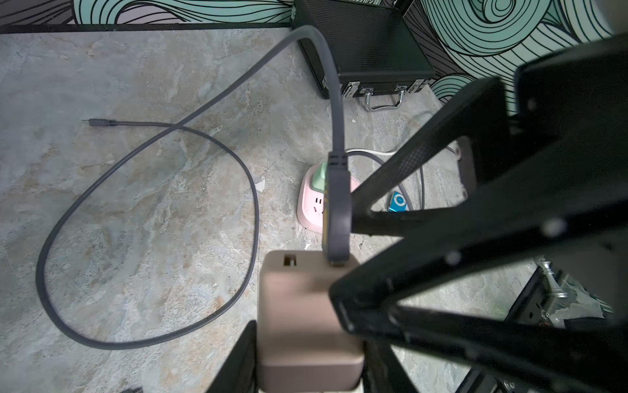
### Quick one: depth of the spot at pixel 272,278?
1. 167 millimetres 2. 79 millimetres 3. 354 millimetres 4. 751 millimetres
2

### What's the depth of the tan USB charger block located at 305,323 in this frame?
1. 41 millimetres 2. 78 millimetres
2

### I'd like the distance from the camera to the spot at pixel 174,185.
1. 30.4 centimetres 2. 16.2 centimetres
1

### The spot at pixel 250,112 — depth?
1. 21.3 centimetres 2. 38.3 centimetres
2

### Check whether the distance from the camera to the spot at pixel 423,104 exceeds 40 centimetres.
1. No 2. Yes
2

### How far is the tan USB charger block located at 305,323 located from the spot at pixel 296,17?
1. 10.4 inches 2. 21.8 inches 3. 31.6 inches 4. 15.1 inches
2

